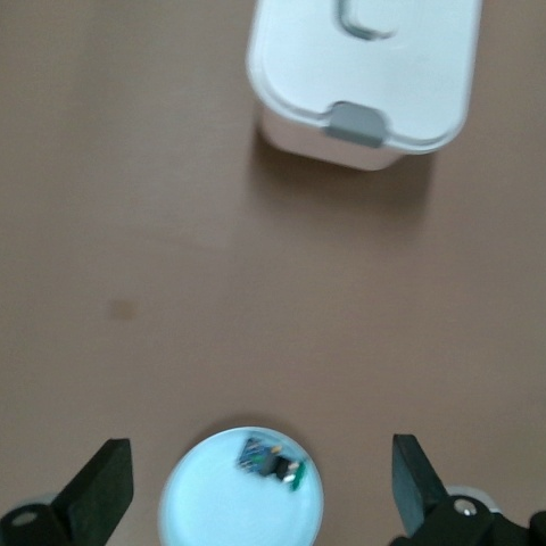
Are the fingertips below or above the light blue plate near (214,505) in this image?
In the image, the fingertips are above the light blue plate near (214,505).
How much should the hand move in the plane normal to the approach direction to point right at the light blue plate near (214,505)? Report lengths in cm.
The gripper should go 8.3 cm to the left and 23.9 cm down.
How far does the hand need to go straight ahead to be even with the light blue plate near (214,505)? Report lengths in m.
Around 0.338 m to go.
